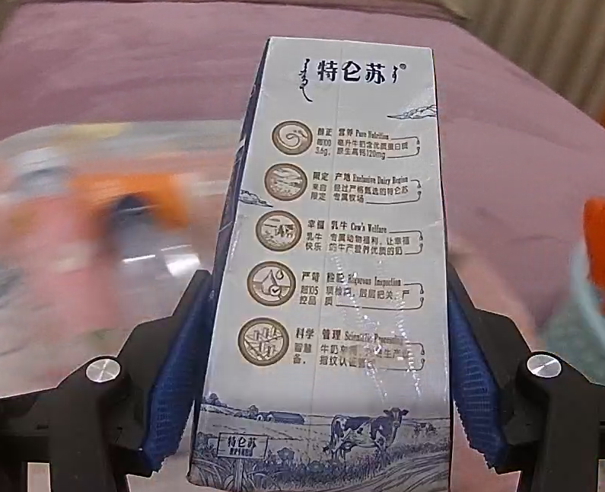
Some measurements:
camera range to pixel x=44, y=352 = 26.0 cm
farther target (pixel x=344, y=90, pixel x=79, y=10) = pixel x=79, y=10
lens-to-pixel x=202, y=4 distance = 133.2 cm
measured depth of pixel x=397, y=393 = 8.8 cm
